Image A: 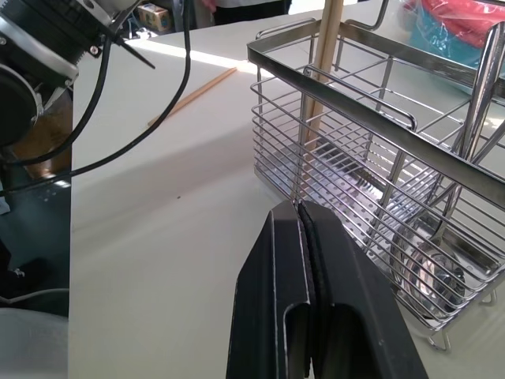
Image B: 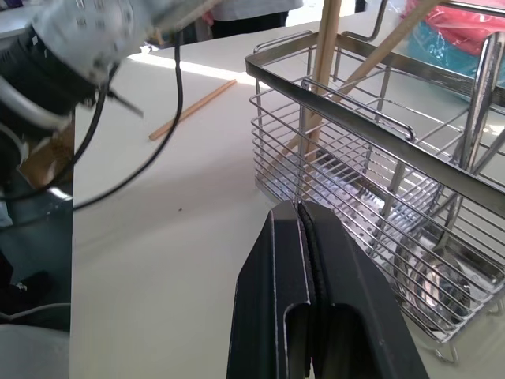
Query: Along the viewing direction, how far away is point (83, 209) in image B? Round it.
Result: Around 34 centimeters.
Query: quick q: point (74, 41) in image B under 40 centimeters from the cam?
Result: yes
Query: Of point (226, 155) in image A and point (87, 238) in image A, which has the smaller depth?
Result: That's point (87, 238) in image A.
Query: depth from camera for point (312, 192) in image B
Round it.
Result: Approximately 30 centimeters.
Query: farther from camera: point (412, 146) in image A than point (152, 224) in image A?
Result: no
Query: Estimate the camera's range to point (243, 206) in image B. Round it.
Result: I'd estimate 32 centimeters.
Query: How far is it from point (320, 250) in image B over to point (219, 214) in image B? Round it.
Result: About 25 centimeters apart.
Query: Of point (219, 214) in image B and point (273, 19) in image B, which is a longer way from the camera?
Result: Point (273, 19) in image B sits farther back.
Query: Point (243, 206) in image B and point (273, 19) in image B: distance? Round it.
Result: I'd say 80 centimeters.
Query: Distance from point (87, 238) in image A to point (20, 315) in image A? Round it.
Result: Around 19 centimeters.
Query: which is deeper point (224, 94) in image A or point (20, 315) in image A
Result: point (224, 94) in image A
